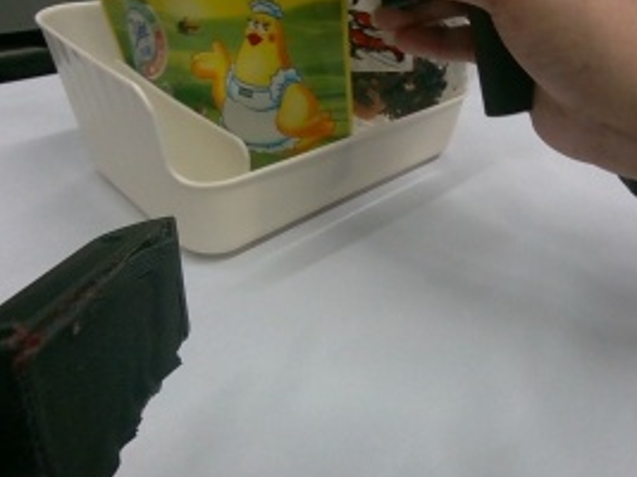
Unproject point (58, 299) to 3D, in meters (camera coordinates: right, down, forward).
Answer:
(-0.031, 0.007, 0.066)

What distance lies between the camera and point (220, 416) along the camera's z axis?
8.13 inches

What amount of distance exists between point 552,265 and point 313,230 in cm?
13.9

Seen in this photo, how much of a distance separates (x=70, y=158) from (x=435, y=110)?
23.3 centimetres

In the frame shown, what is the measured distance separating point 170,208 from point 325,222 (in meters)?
0.09

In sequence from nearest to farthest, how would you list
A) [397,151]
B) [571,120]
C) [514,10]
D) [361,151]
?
[514,10], [571,120], [361,151], [397,151]

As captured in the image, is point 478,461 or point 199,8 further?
point 199,8

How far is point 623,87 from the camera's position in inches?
6.33

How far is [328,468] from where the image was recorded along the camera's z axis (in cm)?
19.0

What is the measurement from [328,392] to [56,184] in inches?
8.32

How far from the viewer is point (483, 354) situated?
233 mm

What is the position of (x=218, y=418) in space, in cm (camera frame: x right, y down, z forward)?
(-3.7, 6.8, 20.6)

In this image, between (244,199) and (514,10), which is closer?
(514,10)

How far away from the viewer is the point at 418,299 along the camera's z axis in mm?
259

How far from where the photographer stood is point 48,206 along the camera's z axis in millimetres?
306

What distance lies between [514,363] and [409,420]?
60mm

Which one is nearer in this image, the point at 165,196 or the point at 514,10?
the point at 514,10

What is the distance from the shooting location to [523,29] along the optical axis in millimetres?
168

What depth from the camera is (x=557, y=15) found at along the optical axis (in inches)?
6.31

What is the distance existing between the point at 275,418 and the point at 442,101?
23.2 centimetres

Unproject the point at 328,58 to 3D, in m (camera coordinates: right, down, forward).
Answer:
(0.005, -0.088, 0.253)

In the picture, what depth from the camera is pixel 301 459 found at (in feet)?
0.64

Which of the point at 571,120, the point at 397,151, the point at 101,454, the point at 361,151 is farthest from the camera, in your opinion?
the point at 397,151
